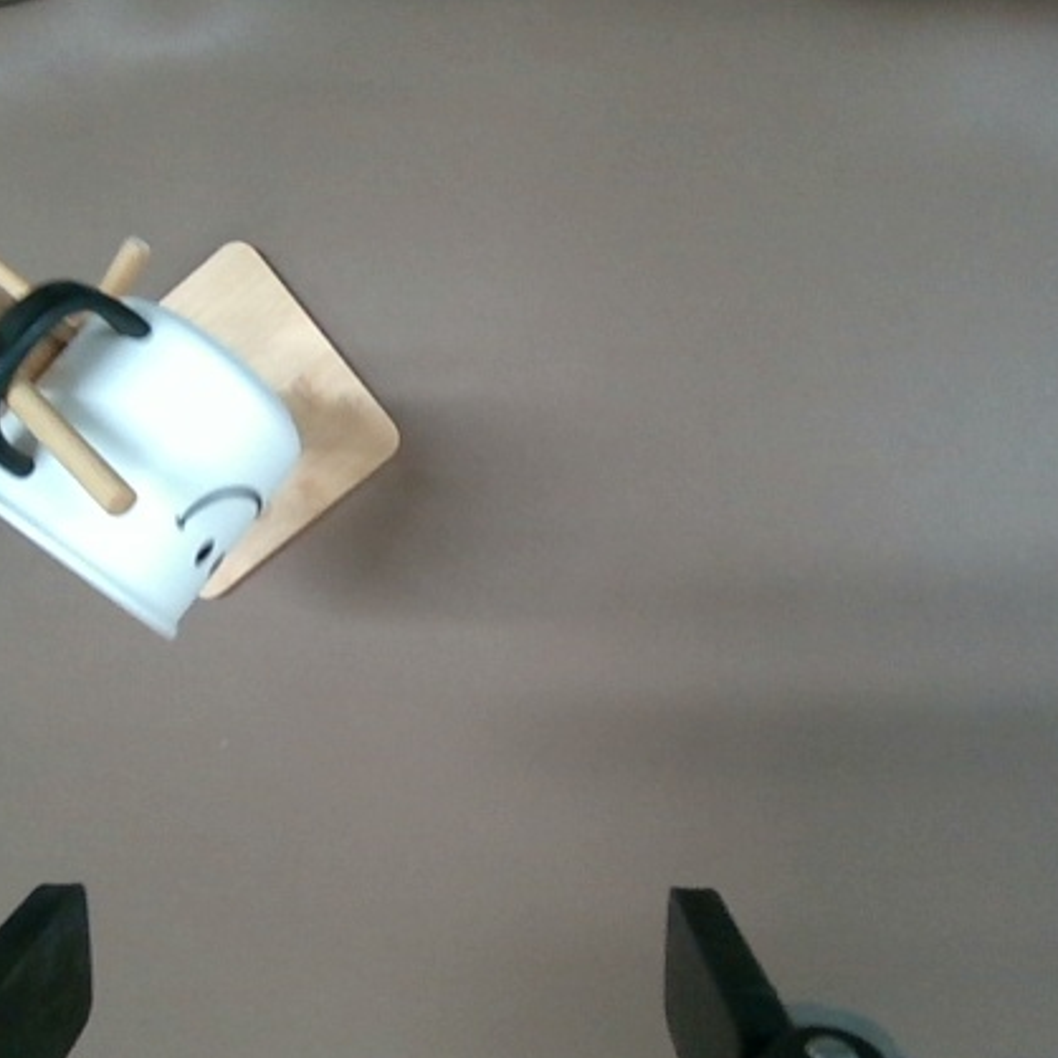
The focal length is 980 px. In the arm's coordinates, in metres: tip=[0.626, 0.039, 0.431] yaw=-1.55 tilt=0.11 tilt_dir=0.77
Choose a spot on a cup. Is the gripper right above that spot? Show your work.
Cup: at (143, 459)
Where the gripper would land: (481, 665)
Gap right in the image: about -0.096 m
Gap up in the image: about 0.099 m
Image right, in the arm's axes = (cos(yaw), sin(yaw)) = (cos(-1.55), sin(-1.55)) = (0.021, -1.000)
Image up, in the arm's axes = (-sin(yaw), cos(yaw)) = (1.000, 0.021)
Move = gap right * image right + gap up * image up = -0.096 * (0.021, -1.000) + 0.099 * (1.000, 0.021) = (0.097, 0.098) m
Target = tip + move = (0.626, 0.039) + (0.097, 0.098) = (0.723, 0.137) m
Length of the move = sqrt(0.097^2 + 0.098^2) = 0.138 m
Lined up (within 0.02 m)? 0.138 >= 0.02, so no
